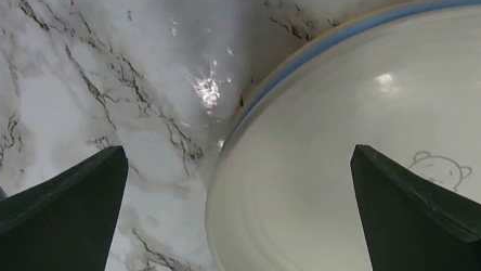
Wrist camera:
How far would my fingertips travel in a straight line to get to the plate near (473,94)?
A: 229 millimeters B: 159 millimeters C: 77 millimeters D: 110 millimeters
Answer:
D
